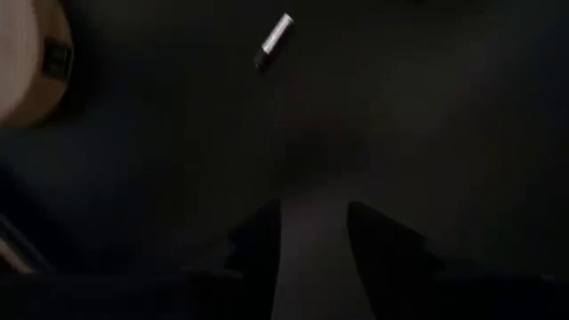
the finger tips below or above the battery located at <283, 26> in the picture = below
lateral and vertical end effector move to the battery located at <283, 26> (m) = left 0.013, then up 0.079
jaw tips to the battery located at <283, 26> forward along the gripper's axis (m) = 0.150
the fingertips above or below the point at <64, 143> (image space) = below
